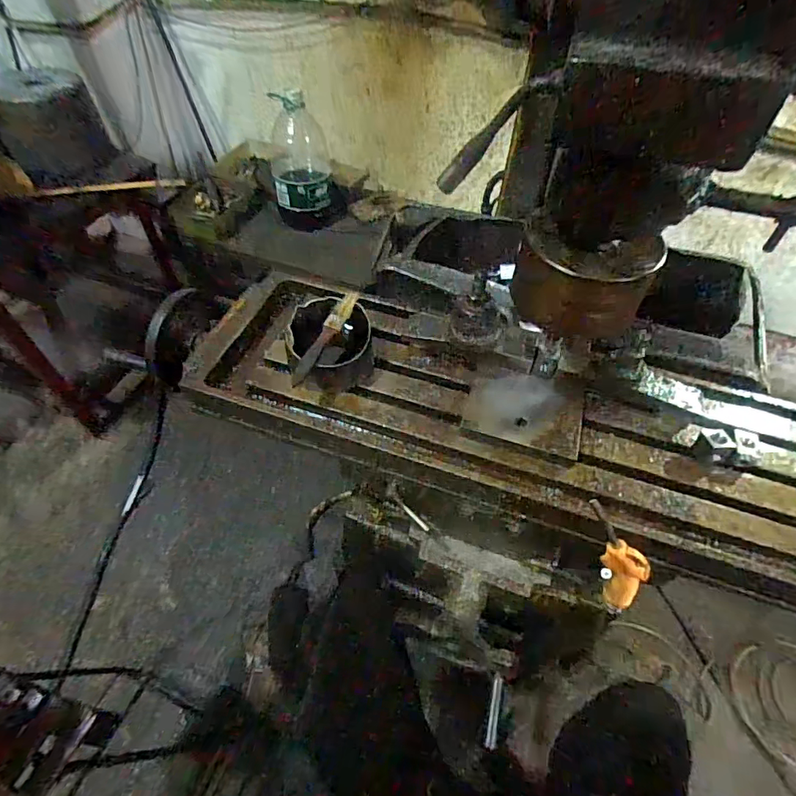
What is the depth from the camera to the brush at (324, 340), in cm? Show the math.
Opposite edges: (354, 292), (294, 386)
True size parallel to the image plane ≈ 13.2 cm
Size in pixels = √((354 - 294)² + (386 - 292)²) = 112 px
Focal length ≈ 470 px
Distance from the camera = focal length × true size / size in pixels = 470 × 13.2 / 112 = 55.4 cm
